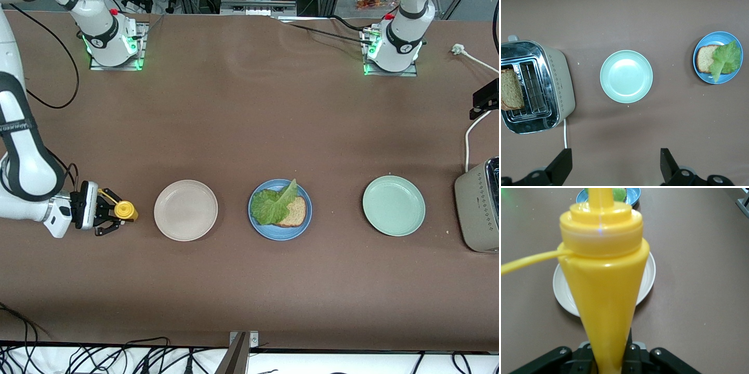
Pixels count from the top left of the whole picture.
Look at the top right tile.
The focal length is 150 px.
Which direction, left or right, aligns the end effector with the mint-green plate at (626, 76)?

right

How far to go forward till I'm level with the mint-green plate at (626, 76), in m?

roughly 0.426 meters

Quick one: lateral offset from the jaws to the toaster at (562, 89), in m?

0.186 meters to the left

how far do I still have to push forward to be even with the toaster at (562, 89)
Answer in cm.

roughly 30.4 centimeters

